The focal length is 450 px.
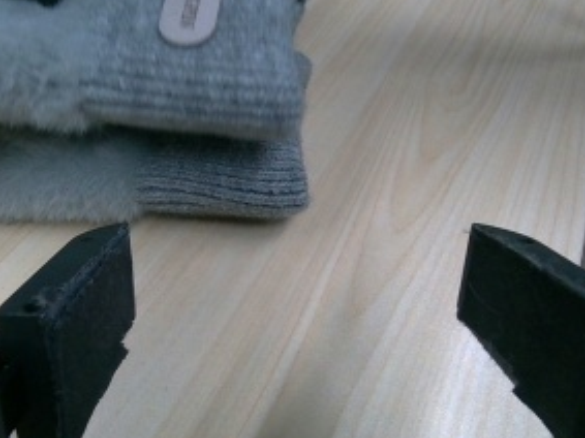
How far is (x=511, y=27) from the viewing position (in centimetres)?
27.6

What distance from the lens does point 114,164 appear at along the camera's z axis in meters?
0.16

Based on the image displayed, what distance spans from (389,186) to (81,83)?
126mm

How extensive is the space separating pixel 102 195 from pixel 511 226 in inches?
6.35

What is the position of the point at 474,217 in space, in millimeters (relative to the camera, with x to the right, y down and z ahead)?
(75, 0, 192)

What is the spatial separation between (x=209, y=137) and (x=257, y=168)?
0.02 meters

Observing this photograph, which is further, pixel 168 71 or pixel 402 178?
pixel 402 178

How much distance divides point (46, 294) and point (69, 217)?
106mm

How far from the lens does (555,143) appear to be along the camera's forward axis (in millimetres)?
222

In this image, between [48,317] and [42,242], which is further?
[42,242]

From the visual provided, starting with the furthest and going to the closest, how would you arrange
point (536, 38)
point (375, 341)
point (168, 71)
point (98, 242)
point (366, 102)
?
1. point (536, 38)
2. point (366, 102)
3. point (375, 341)
4. point (168, 71)
5. point (98, 242)

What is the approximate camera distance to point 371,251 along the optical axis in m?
0.18

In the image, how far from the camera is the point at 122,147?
158 mm

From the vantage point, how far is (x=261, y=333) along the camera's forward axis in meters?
0.15

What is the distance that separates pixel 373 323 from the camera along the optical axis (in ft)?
0.53

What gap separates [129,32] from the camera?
5.34 inches

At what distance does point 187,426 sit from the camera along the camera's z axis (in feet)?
0.44

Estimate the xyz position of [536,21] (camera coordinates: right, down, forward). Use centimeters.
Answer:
(14.7, -12.0, 28.3)

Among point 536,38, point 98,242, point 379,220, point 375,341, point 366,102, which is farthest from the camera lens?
point 536,38

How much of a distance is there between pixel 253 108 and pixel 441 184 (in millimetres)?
101

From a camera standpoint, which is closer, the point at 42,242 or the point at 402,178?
the point at 42,242

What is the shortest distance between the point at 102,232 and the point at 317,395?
0.09m

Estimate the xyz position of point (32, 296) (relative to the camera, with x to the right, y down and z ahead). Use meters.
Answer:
(-0.039, 0.012, 0.064)
